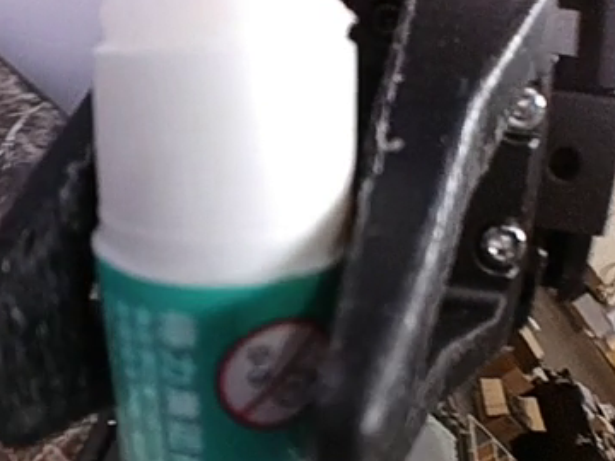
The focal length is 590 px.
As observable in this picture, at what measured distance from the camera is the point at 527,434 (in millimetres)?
3123

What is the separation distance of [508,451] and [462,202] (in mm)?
3524

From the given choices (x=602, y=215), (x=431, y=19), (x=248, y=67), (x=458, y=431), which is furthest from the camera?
(x=458, y=431)

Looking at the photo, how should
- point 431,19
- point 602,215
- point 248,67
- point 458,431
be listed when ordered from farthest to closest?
point 458,431 → point 602,215 → point 431,19 → point 248,67

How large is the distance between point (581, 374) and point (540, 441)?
1.16m

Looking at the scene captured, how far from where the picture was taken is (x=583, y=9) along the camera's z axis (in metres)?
0.10

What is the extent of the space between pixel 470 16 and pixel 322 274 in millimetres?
39

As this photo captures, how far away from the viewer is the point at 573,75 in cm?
10.1

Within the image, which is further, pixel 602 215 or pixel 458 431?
pixel 458 431

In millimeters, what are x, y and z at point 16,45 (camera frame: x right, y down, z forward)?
(-369, -244, 666)

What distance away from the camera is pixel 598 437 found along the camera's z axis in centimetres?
306.6

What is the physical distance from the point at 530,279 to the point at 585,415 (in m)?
3.63

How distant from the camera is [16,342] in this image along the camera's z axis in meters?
0.04

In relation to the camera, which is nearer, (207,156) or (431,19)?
(207,156)

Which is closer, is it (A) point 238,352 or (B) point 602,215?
(A) point 238,352

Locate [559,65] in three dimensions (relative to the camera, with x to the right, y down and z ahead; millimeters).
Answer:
(49, -31, 103)

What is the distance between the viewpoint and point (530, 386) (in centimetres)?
349.3

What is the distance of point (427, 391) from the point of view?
0.207 ft

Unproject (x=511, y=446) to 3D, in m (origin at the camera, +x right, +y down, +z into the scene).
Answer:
(1.228, 1.240, 3.161)

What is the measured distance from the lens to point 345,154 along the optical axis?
5.0 cm

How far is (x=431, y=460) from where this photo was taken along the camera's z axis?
2.573ft

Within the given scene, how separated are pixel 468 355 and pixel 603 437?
3.76 m
